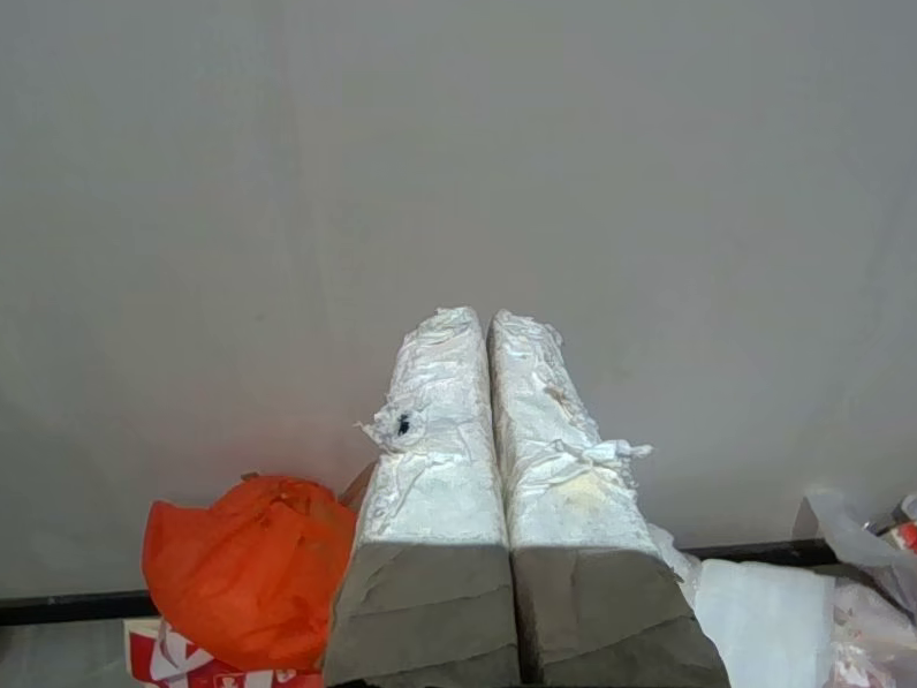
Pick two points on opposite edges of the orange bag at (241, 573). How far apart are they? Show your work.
True size ≈ 18.6 cm
Endpoints: (223, 660), (261, 477)
Size in pixels = √((261 − 223)² + (660 − 477)²) = 187 px
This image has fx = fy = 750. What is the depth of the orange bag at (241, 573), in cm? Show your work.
Distance = focal length × true size / size in pixels = 750 × 18.6 / 187 = 74.6 cm
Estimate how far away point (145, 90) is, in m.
0.554
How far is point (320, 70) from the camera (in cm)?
55.0
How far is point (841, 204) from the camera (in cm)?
63.8
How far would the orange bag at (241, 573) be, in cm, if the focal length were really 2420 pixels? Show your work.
Distance = focal length × true size / size in pixels = 2420 × 18.6 / 187 = 240.7 cm
